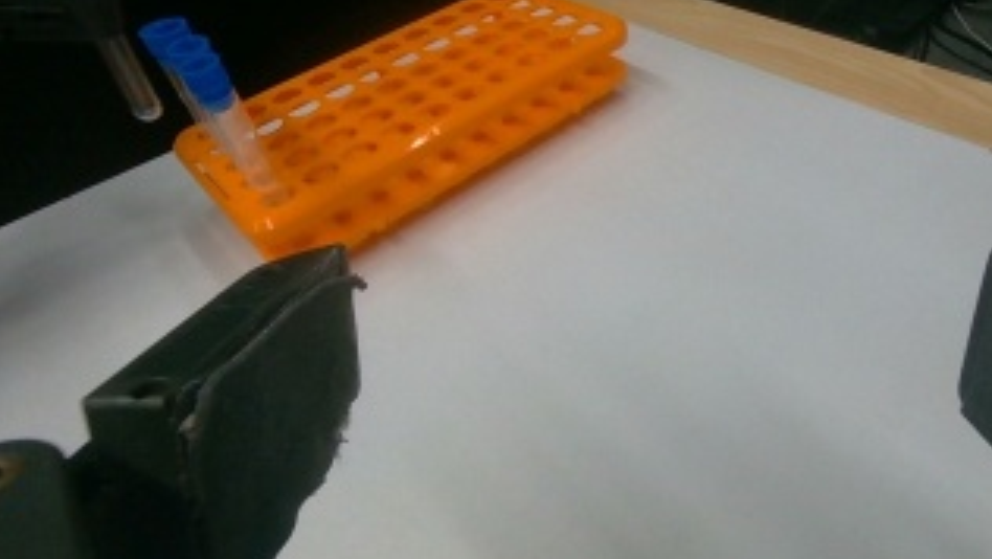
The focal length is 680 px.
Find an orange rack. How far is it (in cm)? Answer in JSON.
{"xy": [403, 117], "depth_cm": 36.0}
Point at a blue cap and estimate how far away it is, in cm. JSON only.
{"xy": [161, 29], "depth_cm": 29.5}
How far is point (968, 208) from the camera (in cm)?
32.4
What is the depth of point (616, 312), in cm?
30.5
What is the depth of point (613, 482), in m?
0.245
